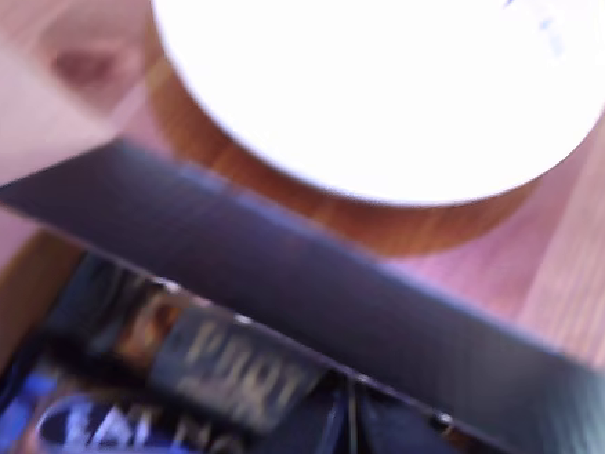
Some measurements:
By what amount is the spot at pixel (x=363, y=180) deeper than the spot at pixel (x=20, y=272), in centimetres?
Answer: 8.1 centimetres
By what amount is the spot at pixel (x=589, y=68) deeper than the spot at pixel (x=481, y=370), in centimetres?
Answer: 13.7 centimetres
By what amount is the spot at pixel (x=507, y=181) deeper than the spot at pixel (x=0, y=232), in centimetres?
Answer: 9.3 centimetres
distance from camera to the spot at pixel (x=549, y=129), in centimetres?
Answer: 25.5 centimetres
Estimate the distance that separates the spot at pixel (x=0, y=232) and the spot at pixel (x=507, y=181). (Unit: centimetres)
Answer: 17.1 centimetres
